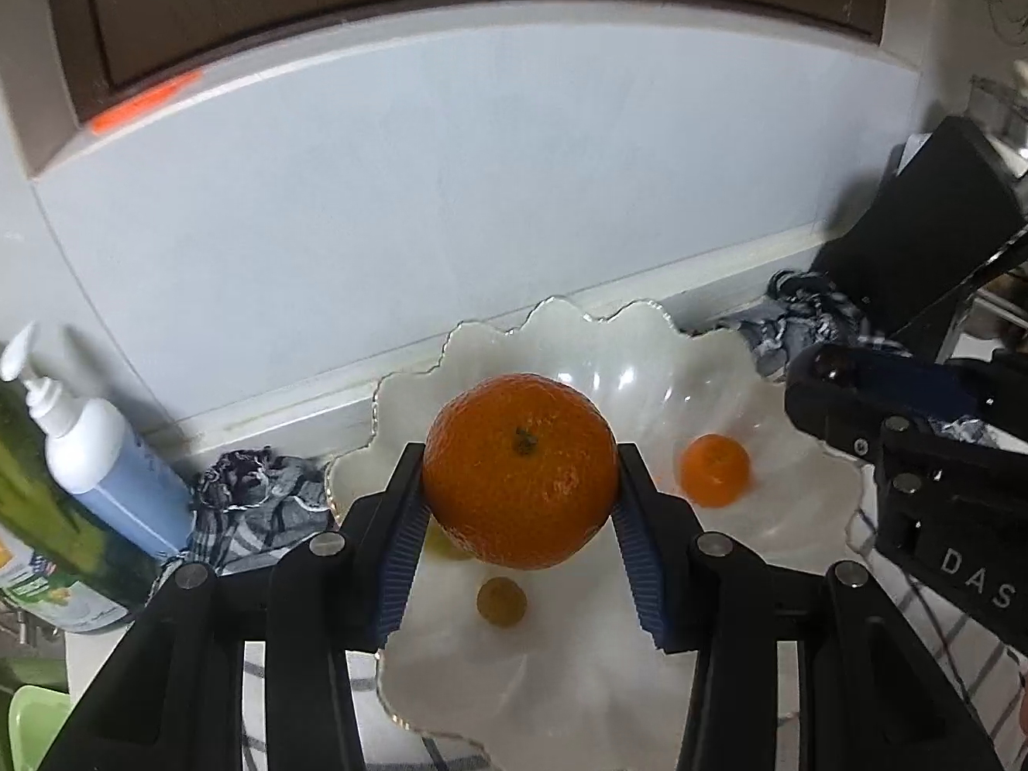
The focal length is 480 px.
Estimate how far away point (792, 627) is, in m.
0.058
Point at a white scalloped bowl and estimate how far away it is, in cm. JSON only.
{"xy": [565, 696], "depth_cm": 18.8}
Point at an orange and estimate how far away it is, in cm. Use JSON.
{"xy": [518, 462], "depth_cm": 9.2}
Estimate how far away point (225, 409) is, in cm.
27.3
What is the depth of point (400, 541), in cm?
8.0
